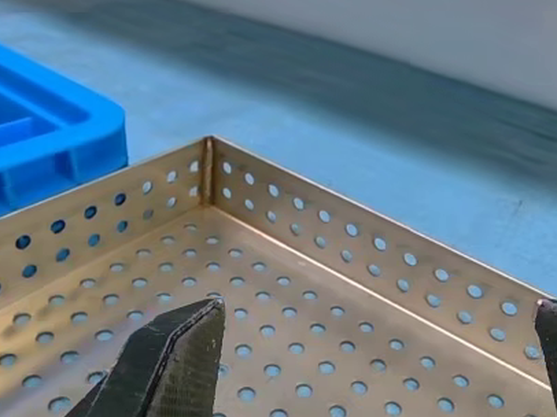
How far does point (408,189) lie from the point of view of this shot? about 12.3 in
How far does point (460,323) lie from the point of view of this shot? about 8.6 in
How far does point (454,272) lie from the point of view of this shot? about 8.5 in
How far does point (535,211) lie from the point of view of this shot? about 12.0 in
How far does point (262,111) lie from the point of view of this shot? about 15.1 in
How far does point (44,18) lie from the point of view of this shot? about 20.2 in
